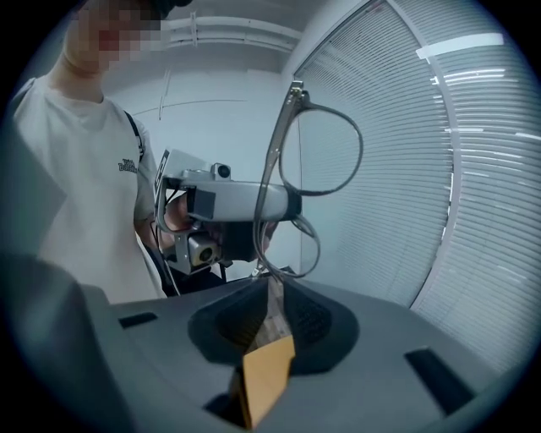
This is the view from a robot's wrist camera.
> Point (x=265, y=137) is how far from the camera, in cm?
119.3 cm or so.
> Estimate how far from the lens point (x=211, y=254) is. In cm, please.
Roughly 13.9 cm from the viewpoint.
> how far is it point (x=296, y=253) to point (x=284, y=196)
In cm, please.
I get 138.7 cm.
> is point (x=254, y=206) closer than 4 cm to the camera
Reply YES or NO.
NO
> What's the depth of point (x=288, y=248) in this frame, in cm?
133.4 cm, roughly.
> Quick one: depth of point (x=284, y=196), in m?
Roughly 0.079 m.
